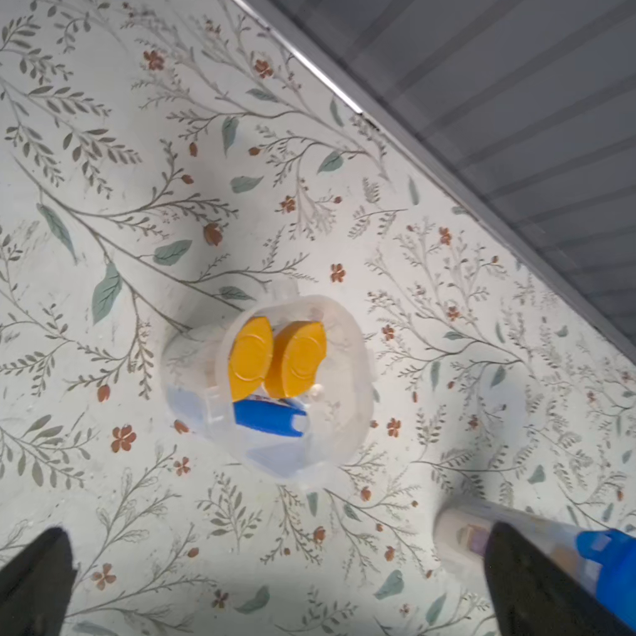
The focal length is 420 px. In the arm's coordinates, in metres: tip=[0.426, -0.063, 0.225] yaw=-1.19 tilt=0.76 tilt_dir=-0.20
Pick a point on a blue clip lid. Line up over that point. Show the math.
Blue clip lid: at (631, 582)
Spot straight below the gripper: (126, 432)
Gap right in the image ≈ 0.300 m
Gap up in the image ≈ -0.092 m
Image right, in the arm's axes = (cos(yaw), sin(yaw)) = (cos(-1.19), sin(-1.19)) = (0.372, -0.928)
Image up, in the arm's axes = (-sin(yaw), cos(yaw)) = (0.928, 0.372)
Move = gap right · image right + gap up · image up = 0.300 · (0.372, -0.928) + (-0.092) · (0.928, 0.372) = (0.026, -0.313) m
New position = tip + move = (0.426, -0.063) + (0.026, -0.313) = (0.452, -0.376) m
Distance to move = √(0.026² + (-0.313)²) = 0.314 m
Lined up already (within 0.02 m)? 0.314 ≥ 0.02, so no
